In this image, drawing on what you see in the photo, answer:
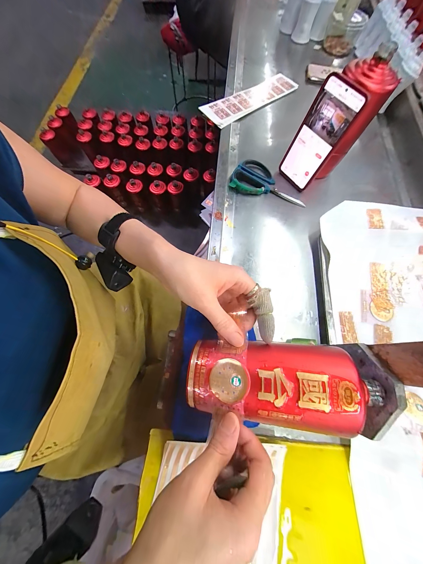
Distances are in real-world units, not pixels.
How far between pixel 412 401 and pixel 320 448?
0.508 ft

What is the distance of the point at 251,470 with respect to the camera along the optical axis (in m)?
0.17

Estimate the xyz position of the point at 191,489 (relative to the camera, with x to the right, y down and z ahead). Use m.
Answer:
(-0.015, 0.157, 0.153)

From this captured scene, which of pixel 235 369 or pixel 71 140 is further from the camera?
pixel 71 140

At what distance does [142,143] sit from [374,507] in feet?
4.72

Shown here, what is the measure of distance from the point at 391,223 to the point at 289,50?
762 millimetres

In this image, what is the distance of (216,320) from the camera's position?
0.21 meters

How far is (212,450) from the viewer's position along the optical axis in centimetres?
17.5

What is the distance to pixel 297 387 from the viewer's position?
18.9cm

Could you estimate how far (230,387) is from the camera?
200 mm

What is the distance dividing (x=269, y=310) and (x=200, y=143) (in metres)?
1.18

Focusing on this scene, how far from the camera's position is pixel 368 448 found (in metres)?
0.29

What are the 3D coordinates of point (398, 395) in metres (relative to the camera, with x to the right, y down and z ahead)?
(0.180, 0.109, 0.196)

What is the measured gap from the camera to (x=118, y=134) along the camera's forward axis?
110.9cm

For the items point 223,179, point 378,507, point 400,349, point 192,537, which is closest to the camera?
point 192,537

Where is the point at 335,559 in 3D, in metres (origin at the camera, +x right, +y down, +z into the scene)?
(0.150, 0.335, 0.246)

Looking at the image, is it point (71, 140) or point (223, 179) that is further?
point (71, 140)

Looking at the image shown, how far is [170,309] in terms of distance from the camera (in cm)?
41.5

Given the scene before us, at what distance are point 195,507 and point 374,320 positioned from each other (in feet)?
1.21

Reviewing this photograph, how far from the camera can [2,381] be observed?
157mm

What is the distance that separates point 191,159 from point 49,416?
1199mm

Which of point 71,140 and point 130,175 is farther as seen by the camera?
point 71,140

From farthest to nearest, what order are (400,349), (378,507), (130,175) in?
1. (130,175)
2. (378,507)
3. (400,349)
